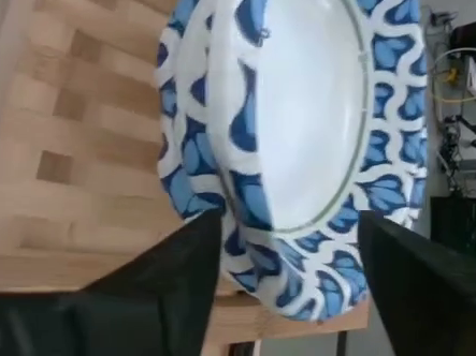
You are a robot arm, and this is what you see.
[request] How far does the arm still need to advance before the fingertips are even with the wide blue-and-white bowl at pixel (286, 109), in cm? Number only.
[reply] 10.8
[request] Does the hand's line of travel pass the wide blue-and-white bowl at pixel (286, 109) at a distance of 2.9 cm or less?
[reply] yes
